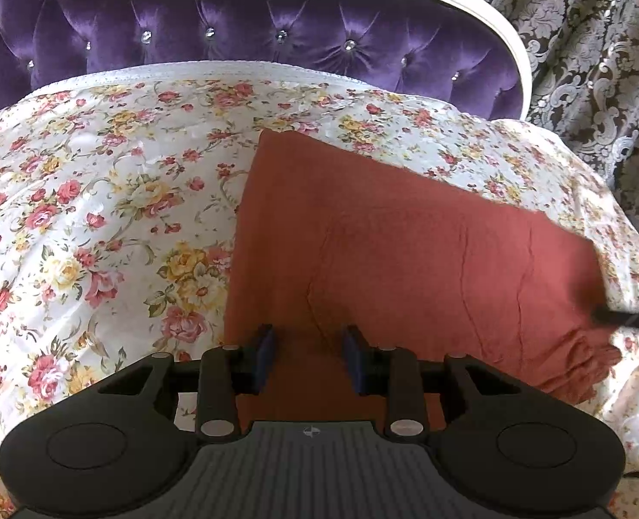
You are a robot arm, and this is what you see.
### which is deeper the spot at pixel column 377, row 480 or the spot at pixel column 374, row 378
the spot at pixel column 374, row 378

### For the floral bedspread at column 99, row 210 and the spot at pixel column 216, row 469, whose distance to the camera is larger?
the floral bedspread at column 99, row 210

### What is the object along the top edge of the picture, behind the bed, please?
A tufted headboard

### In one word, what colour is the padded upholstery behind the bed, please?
Purple

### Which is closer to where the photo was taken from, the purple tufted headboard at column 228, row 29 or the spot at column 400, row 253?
the spot at column 400, row 253

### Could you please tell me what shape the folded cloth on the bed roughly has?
The folded cloth is roughly rectangular.

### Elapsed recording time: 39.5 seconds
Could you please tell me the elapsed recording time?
The elapsed recording time is 39.5 seconds.

